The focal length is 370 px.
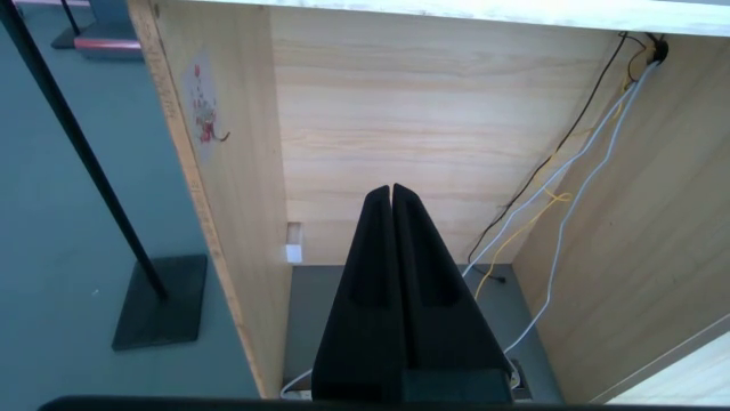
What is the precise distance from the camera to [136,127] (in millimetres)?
1465

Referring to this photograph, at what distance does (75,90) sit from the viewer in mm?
1564

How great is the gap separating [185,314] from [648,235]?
1.092 meters

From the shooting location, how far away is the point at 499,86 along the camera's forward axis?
0.803 metres

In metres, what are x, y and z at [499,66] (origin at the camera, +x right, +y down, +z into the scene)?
(0.269, -0.300, 0.771)

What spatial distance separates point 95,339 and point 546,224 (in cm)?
123.2

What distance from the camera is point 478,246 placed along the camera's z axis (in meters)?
1.190

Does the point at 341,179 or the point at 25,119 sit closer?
the point at 341,179

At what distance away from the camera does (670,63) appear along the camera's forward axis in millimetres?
713

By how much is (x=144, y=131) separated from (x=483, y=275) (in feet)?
4.444

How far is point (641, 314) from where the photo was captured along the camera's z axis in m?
0.767

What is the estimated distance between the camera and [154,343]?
956 mm

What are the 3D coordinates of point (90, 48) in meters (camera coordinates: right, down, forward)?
(-1.244, -0.746, 1.697)

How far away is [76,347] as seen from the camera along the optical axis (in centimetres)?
94.5

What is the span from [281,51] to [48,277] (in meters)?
0.927

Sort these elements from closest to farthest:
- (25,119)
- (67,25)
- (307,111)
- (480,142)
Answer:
(307,111) < (480,142) < (25,119) < (67,25)

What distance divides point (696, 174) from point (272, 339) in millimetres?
841

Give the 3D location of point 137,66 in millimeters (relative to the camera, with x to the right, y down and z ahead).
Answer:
(-1041, -669, 1708)

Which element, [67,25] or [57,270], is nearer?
[57,270]

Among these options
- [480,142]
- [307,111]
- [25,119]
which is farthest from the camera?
[25,119]

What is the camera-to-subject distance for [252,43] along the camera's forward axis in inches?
20.65

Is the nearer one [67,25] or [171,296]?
[171,296]

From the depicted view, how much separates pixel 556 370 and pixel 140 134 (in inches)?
63.61
